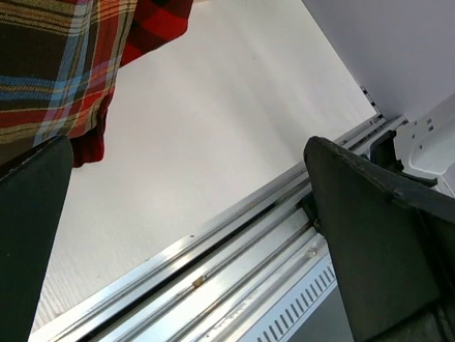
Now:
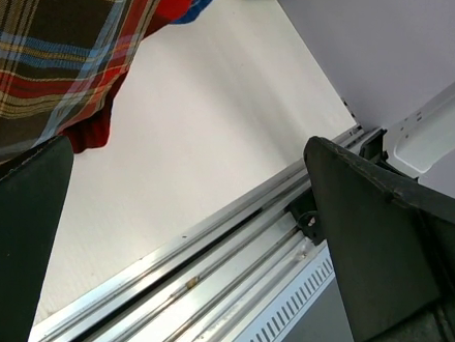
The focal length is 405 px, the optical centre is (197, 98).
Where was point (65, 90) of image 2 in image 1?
[41, 118]
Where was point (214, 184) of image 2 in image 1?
[218, 188]
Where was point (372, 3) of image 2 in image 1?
out of view
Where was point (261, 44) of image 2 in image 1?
[272, 35]
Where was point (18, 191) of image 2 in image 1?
on the gripper
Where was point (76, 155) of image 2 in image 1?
[74, 169]
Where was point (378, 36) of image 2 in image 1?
[401, 22]
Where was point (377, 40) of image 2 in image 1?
[400, 26]
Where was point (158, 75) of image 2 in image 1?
[161, 76]
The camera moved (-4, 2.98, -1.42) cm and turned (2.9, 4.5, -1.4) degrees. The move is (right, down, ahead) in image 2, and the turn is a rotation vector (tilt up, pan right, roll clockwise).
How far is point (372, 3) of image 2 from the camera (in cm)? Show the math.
Match in image 1: out of view, so can't triangulate
Depth ~ 85.2 cm
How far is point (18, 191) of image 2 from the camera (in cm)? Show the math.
Match in image 1: it moves with the camera, so can't triangulate
Depth ~ 10.3 cm
